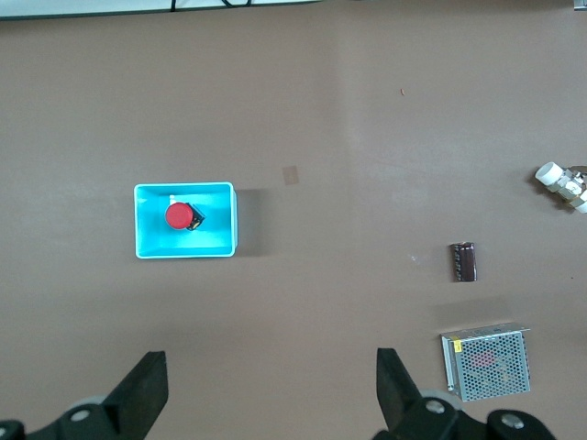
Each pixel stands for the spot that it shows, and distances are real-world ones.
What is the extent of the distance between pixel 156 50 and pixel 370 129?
1.235ft

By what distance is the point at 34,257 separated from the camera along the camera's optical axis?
58.4 cm

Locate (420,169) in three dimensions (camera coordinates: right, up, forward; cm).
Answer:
(20.7, 9.1, 59.0)

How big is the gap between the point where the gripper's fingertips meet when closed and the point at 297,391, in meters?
0.479

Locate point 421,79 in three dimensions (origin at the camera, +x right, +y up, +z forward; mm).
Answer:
(208, 241, 588)

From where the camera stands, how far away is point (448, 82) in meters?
0.589

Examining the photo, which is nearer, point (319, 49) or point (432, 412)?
point (432, 412)

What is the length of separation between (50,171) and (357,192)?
0.508m

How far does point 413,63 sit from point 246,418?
65.4cm

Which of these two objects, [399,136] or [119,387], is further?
[399,136]

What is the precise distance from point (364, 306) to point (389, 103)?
341 millimetres

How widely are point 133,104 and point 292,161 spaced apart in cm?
27.9

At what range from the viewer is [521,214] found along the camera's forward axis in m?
0.592

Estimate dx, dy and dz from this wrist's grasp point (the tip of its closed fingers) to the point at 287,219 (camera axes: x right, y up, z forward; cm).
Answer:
(-0.4, 7.0, 42.4)

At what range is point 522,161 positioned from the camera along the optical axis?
591 millimetres

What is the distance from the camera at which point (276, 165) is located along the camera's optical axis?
1.927 feet

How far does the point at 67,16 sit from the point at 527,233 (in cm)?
84.4

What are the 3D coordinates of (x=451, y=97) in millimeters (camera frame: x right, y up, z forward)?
(259, 211, 589)

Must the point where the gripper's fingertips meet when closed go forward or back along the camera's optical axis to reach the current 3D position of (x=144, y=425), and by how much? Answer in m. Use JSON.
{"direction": "back", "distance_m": 0.036}

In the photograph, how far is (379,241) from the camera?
1.937 feet

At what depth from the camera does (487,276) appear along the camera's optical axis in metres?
0.593

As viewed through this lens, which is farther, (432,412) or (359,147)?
(359,147)

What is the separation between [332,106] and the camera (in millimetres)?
587

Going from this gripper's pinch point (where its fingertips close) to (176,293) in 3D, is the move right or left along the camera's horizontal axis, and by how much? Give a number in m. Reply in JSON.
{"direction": "left", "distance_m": 0.188}

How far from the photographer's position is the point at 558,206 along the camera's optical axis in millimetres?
593
